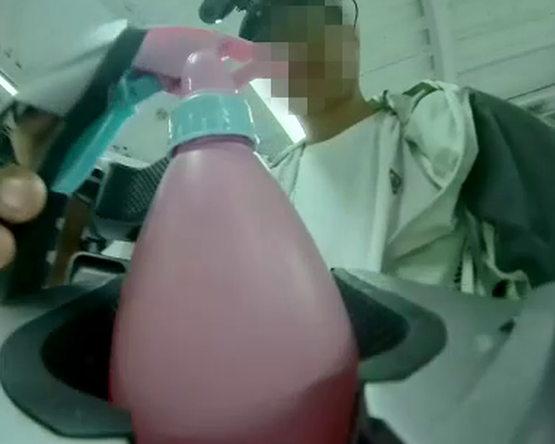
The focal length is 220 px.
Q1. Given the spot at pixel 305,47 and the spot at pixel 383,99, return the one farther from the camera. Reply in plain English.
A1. Between the spot at pixel 305,47 and the spot at pixel 383,99, the object deeper in the scene is the spot at pixel 383,99.

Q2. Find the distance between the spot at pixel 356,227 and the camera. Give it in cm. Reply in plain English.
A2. From the viewpoint of this photo, the spot at pixel 356,227 is 26.0 centimeters away.

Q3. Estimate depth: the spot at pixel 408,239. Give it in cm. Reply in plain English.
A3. In camera coordinates, the spot at pixel 408,239 has a depth of 21.8 centimeters.

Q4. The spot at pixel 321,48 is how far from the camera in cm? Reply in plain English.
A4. The depth of the spot at pixel 321,48 is 23.4 centimeters.

